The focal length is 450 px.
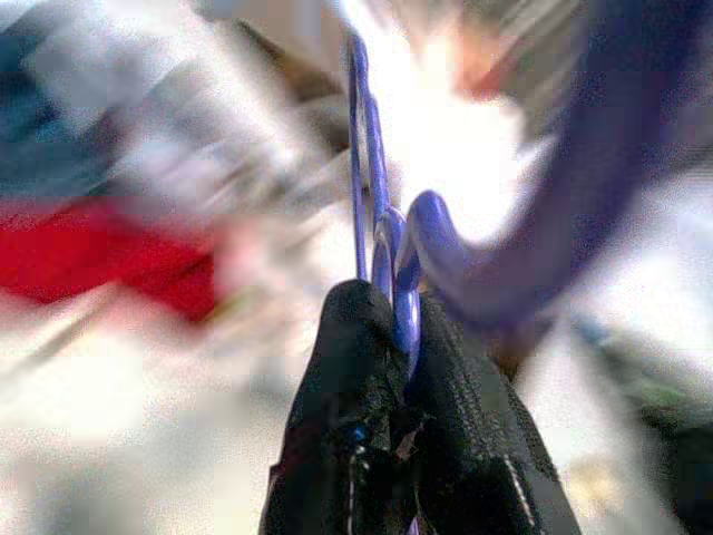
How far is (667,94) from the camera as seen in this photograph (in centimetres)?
6.1

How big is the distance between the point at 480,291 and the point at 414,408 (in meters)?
0.020

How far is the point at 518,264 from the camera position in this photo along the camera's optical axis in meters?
0.066

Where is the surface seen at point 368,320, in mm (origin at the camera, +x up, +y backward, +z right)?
(-9, -74, 2)

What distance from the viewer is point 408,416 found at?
2.53 inches

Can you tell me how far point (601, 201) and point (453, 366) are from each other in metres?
0.032

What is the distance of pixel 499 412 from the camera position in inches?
2.48

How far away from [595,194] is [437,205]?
24 mm

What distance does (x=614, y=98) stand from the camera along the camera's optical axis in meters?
0.062

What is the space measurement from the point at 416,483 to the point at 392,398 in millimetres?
12

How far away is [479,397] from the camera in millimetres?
64

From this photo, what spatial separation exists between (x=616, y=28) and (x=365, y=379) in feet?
0.201

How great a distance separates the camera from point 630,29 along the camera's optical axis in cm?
6.2

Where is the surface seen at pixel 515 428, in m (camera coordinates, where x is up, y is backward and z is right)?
(-0.023, -0.062, 0.022)

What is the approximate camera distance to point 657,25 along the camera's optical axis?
0.199ft

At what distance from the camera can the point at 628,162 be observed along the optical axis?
6.2 centimetres

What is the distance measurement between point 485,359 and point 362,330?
20mm

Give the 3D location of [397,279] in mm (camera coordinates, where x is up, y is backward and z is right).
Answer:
(-3, -81, 8)
